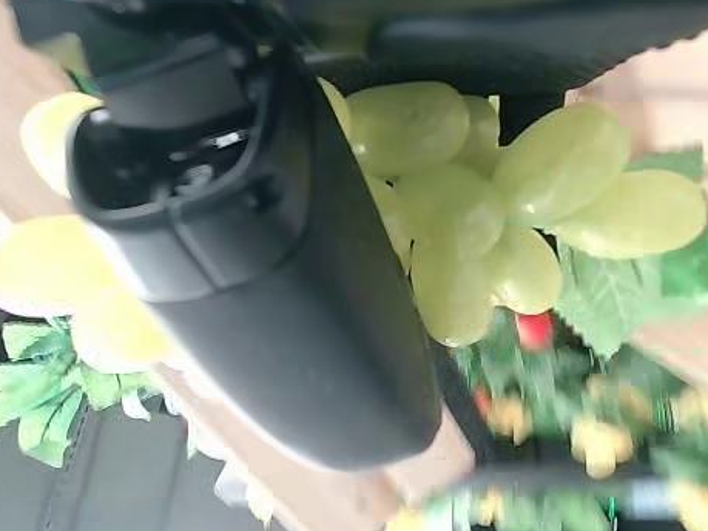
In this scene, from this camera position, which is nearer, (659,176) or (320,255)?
(320,255)

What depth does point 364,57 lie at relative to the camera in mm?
63

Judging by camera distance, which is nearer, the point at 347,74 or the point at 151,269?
the point at 151,269

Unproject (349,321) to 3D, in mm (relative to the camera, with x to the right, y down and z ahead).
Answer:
(-1, 8, 68)

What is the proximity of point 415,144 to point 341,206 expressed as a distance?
3.7 cm

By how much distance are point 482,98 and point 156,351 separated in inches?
3.29

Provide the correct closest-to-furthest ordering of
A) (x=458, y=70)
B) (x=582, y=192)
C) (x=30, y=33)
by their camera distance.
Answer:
(x=30, y=33), (x=458, y=70), (x=582, y=192)

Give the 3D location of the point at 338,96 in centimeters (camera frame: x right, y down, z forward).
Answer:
(-0.3, -3.2, 8.6)

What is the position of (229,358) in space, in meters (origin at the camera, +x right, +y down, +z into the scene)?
(-0.017, 0.013, 0.067)

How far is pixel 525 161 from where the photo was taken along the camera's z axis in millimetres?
99

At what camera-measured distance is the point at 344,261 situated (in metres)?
0.064

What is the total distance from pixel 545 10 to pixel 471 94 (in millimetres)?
42

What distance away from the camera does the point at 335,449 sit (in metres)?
0.082

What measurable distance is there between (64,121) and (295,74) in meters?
0.063

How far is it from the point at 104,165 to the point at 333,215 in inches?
1.09

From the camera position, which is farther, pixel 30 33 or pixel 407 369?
pixel 407 369

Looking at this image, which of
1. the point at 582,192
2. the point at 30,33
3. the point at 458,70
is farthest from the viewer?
the point at 582,192

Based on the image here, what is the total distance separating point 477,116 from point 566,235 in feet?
0.114

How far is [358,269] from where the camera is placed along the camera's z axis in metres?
0.067

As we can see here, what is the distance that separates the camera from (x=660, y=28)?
52 millimetres

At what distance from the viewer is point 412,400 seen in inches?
3.30

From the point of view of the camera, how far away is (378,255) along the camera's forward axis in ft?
0.235

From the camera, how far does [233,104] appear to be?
0.177 ft
